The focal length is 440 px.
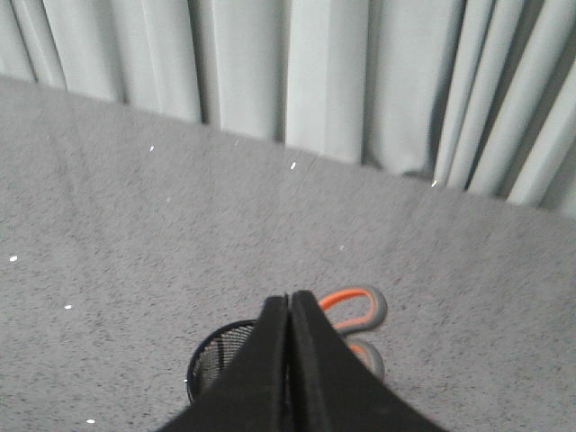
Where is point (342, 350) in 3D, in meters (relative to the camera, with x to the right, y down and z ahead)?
(0.010, 0.027, 0.083)

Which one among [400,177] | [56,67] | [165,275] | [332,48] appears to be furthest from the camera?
[56,67]

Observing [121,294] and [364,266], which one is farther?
[364,266]

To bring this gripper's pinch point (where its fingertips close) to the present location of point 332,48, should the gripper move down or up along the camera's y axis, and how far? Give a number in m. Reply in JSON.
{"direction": "up", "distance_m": 0.247}

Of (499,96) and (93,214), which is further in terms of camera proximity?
(499,96)

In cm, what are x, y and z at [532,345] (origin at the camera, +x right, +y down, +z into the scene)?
(24.8, 14.3, 45.8)

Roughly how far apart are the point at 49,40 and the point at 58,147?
0.219 m

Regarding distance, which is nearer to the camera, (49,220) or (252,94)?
(49,220)

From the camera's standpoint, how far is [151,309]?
1.520 feet

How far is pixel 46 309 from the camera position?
0.455 meters

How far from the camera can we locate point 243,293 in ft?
1.599

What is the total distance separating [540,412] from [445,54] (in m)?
0.442

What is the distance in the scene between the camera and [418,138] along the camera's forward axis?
68.9 centimetres

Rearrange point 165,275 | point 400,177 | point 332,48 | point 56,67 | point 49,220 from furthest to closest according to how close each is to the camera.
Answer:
point 56,67 → point 400,177 → point 332,48 → point 49,220 → point 165,275

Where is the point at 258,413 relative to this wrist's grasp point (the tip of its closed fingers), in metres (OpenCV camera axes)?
(-0.005, -0.002, -0.053)

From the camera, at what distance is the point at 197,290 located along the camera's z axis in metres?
0.486

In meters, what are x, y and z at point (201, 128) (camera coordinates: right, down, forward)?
(-0.154, -0.133, 0.750)

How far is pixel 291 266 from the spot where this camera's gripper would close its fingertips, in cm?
40.8

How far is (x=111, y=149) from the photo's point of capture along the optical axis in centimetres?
68.5

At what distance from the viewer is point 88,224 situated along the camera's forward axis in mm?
556

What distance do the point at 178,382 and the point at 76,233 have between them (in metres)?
0.247

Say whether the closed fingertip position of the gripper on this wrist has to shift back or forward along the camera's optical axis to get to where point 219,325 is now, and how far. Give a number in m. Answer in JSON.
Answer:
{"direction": "forward", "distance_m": 0.337}

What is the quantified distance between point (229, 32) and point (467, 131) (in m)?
0.373

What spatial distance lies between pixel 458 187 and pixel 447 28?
243 mm

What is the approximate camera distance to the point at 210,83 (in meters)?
0.727

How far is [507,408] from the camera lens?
40.4cm

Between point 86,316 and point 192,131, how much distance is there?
376mm
